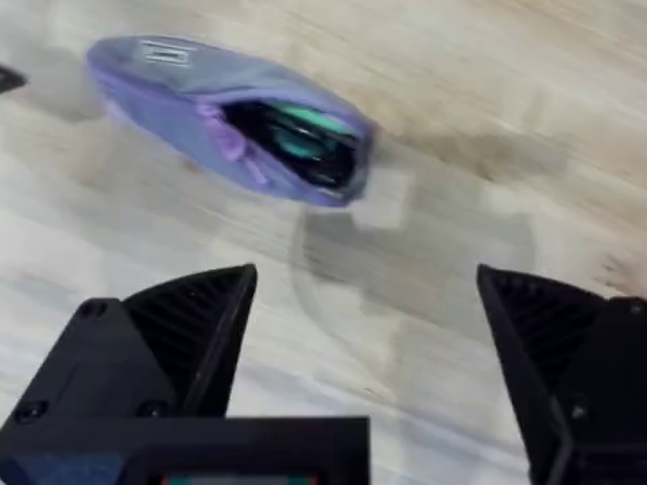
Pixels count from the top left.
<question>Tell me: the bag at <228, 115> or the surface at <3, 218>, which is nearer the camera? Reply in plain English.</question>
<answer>The bag at <228, 115> is closer to the camera.</answer>
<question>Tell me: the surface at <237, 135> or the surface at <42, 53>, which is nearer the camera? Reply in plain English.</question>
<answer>The surface at <237, 135> is closer to the camera.</answer>
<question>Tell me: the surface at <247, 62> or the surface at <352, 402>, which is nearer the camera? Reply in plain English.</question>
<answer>The surface at <247, 62> is closer to the camera.</answer>
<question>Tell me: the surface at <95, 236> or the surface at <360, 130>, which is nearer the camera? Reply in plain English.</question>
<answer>The surface at <360, 130> is closer to the camera.</answer>
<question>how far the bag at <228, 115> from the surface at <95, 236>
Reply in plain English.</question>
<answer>Just about 19.3 cm.</answer>
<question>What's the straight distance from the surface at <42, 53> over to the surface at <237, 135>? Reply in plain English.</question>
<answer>Roughly 22.2 cm in a straight line.</answer>
